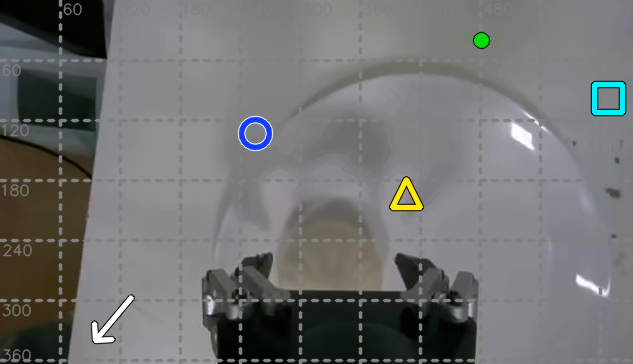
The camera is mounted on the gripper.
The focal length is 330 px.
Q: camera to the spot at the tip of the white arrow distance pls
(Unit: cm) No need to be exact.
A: 25 cm.
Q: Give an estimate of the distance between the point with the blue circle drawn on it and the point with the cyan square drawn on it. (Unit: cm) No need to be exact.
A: 31 cm.
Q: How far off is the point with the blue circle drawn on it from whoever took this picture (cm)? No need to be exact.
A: 26 cm.
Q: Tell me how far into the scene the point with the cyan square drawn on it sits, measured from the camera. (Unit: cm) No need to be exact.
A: 28 cm.
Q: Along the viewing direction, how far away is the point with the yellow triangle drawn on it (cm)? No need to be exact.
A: 27 cm.
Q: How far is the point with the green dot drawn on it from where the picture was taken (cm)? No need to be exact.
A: 27 cm.
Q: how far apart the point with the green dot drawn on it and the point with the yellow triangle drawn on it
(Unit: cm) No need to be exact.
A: 14 cm.
